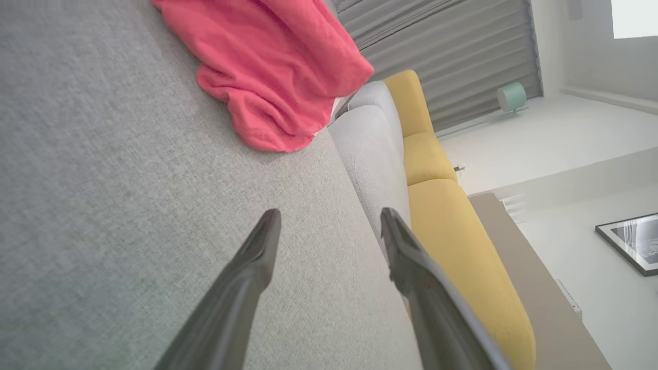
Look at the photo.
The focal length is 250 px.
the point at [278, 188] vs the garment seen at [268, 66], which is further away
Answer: My answer is the point at [278, 188].
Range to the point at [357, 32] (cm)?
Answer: 316.2 cm or so.
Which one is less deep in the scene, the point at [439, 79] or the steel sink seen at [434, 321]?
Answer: I don't see a steel sink.
